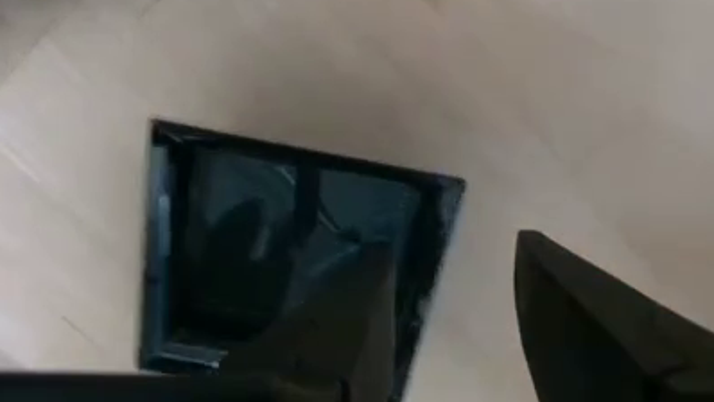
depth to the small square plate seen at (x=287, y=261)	0.14 m
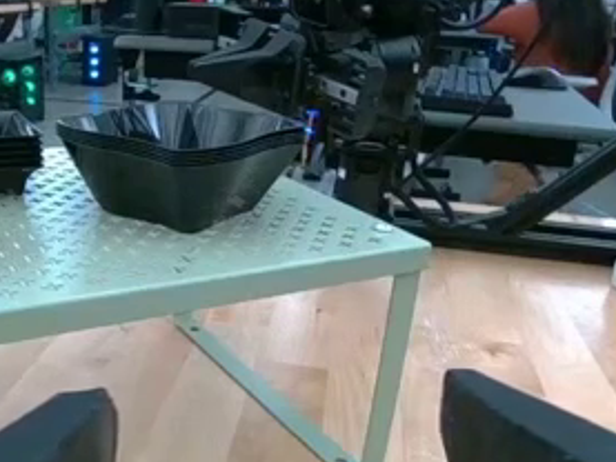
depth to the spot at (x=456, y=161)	1.19 m
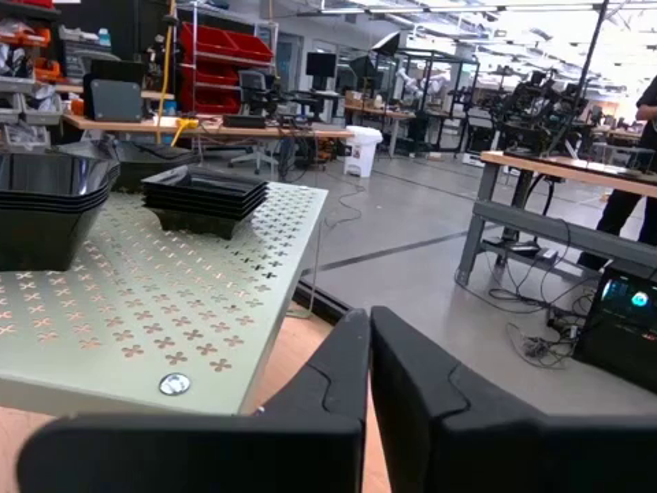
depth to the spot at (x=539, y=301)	2.73 m
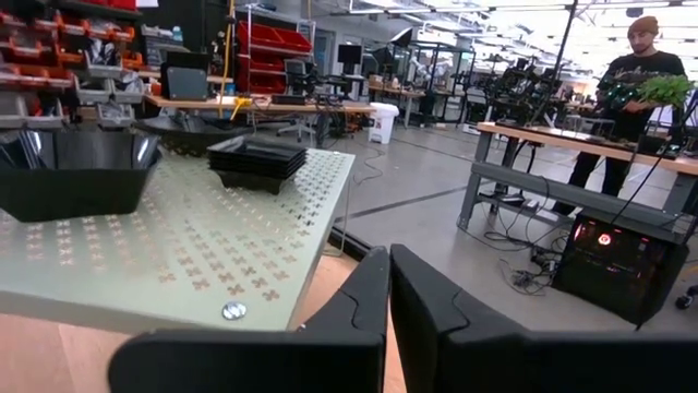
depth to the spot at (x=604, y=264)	2.03 m
